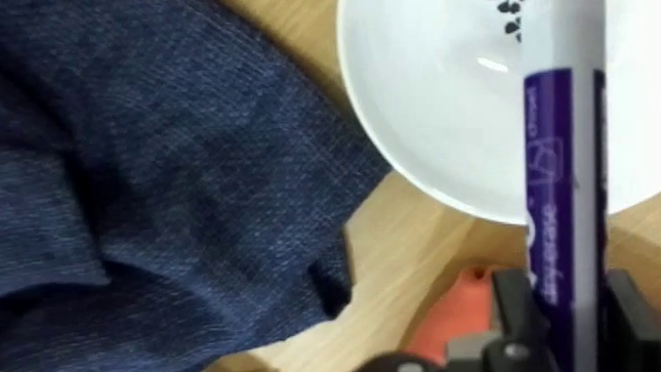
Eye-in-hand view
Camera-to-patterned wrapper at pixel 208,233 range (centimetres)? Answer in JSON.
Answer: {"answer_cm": null}
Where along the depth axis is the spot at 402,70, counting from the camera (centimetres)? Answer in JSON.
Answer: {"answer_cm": 29.4}
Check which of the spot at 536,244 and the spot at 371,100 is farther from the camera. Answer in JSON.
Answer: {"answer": "spot at 371,100"}
